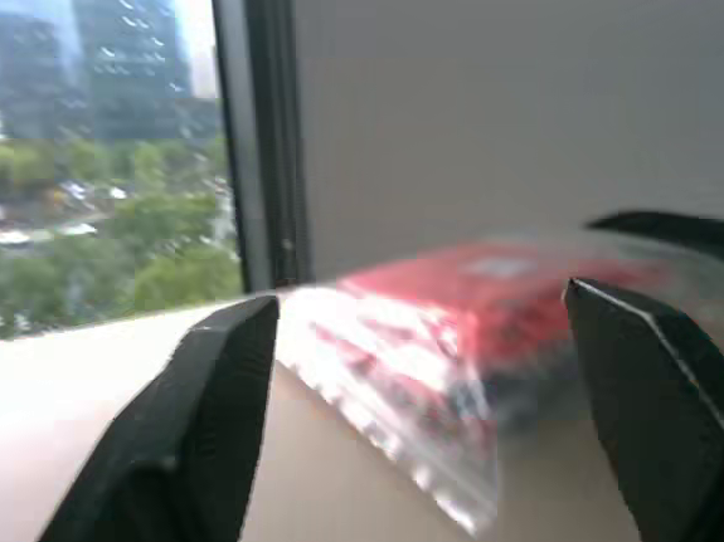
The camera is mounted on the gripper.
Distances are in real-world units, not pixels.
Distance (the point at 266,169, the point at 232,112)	0.124 metres
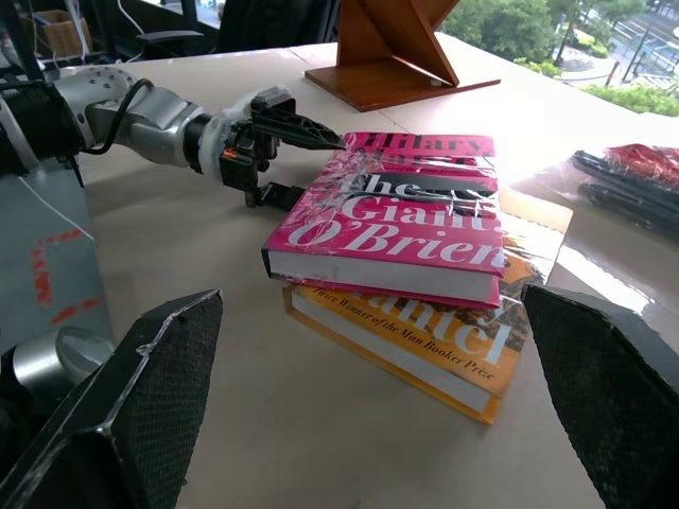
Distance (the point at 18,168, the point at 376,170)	0.287 metres
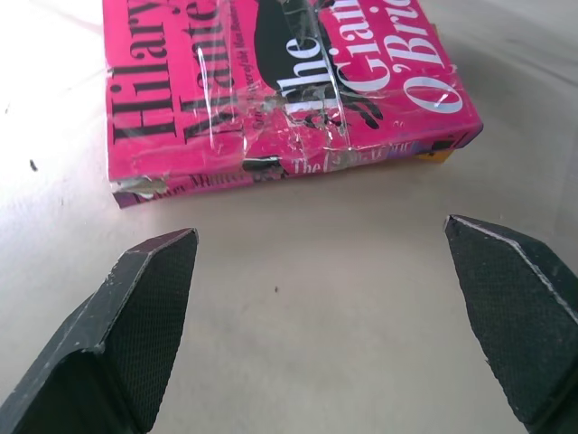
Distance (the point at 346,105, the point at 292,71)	0.038 metres
